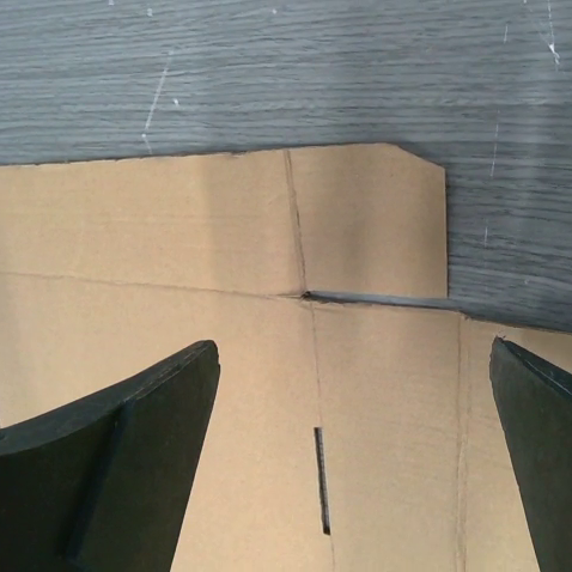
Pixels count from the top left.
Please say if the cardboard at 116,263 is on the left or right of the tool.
Left
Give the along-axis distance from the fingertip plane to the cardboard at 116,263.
7.8cm
